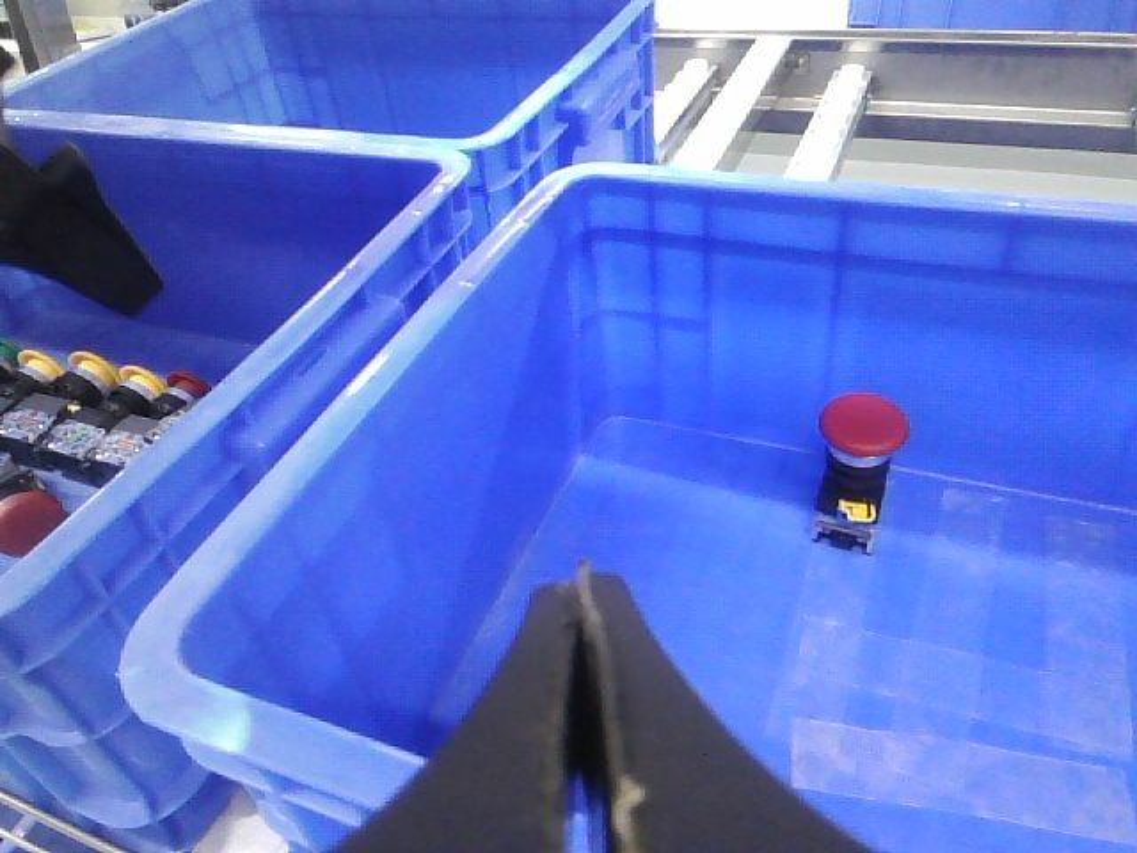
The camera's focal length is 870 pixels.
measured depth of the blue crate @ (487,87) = 71.9 cm
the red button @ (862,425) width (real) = 3.5 cm
